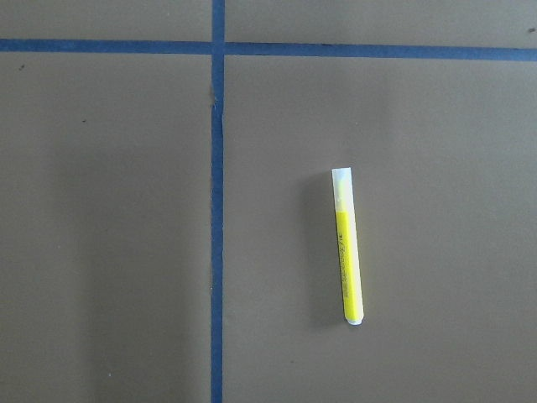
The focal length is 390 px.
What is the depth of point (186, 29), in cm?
31.7
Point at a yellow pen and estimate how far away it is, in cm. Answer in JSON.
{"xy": [349, 248], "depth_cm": 32.5}
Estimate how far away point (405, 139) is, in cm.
32.8
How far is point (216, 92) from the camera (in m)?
0.322
